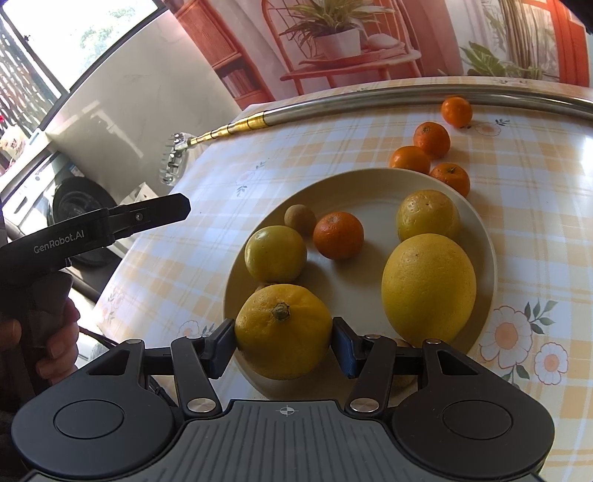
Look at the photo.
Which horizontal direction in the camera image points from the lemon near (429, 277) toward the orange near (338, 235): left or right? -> Left
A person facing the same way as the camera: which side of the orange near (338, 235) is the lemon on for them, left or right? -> Right
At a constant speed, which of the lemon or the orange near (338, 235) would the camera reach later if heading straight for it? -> The orange
